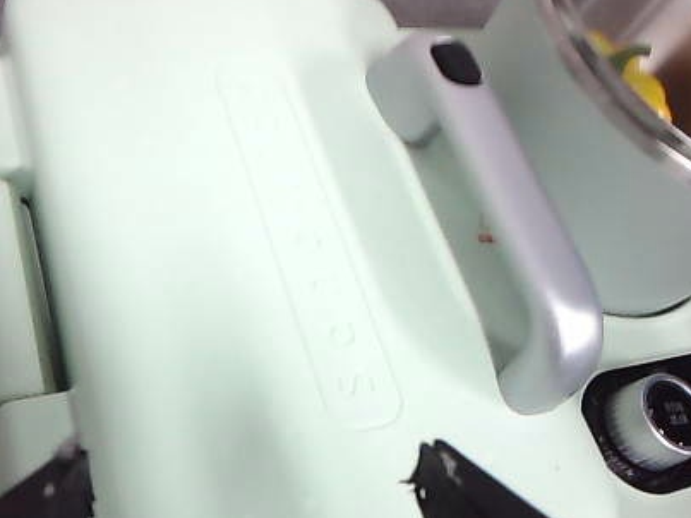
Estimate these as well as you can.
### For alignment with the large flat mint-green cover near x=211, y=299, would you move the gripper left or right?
Left, I think.

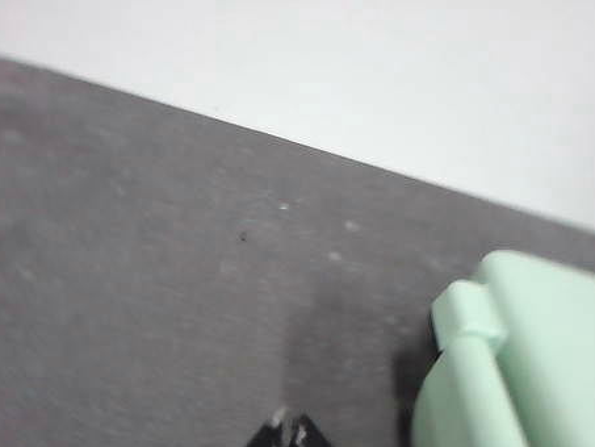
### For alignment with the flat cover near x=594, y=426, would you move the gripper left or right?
Right, I think.

